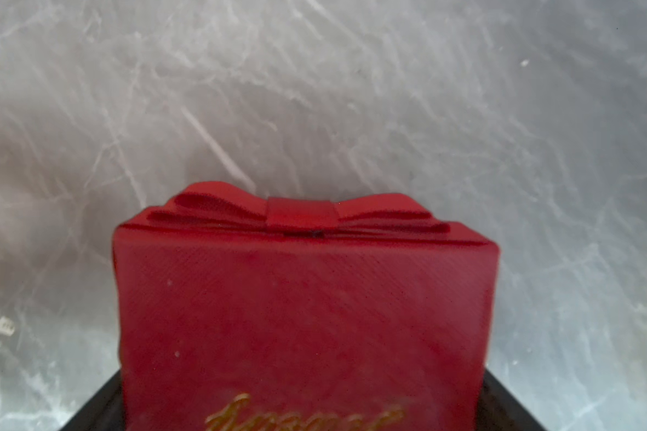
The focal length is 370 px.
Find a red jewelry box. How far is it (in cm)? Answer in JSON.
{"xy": [314, 388], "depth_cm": 7.7}
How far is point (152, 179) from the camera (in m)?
0.116
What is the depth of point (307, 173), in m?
0.114
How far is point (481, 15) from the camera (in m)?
0.109
